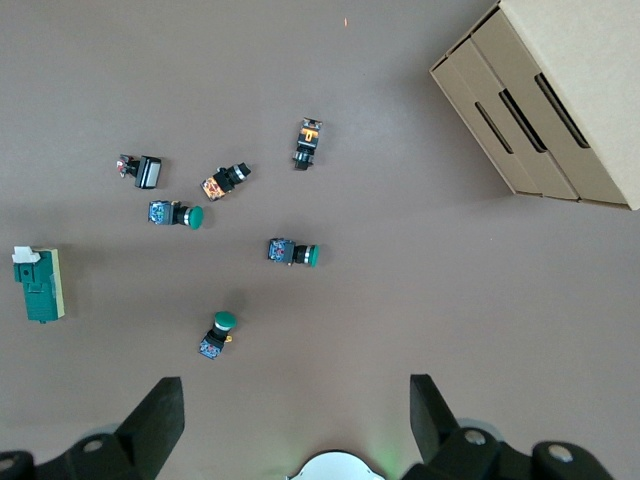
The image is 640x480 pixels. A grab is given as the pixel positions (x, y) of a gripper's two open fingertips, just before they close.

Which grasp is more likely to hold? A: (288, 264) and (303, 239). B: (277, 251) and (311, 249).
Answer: A

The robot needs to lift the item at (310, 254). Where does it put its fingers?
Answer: [[291, 266], [296, 234]]

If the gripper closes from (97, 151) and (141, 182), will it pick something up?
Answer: No

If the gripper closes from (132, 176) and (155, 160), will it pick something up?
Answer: No

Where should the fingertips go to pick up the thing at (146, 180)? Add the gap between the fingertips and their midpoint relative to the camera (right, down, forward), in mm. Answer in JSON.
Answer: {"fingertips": [[126, 183], [160, 154]], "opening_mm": 76, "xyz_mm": [-288, -117, 620]}

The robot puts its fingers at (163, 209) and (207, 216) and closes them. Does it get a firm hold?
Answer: No

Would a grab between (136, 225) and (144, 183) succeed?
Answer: No

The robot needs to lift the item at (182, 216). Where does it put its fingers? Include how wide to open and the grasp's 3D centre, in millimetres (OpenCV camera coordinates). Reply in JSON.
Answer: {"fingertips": [[177, 229], [180, 196]], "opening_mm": 56, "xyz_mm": [-235, -47, 633]}

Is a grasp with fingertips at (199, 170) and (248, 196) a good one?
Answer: Yes

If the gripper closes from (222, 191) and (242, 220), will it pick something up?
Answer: No

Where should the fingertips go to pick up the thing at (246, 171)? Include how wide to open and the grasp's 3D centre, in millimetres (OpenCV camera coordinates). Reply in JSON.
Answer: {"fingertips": [[216, 164], [239, 192]], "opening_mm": 57, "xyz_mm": [-152, -101, 623]}

